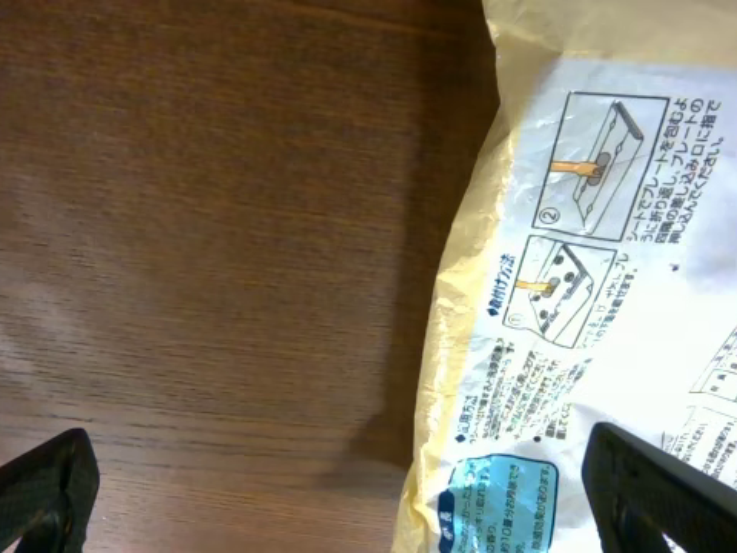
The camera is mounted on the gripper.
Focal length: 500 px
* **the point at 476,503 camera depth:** 15.6 cm
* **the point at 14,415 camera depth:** 18.4 cm
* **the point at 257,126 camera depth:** 13.9 cm
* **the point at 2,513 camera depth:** 6.7 cm
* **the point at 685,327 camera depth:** 13.0 cm
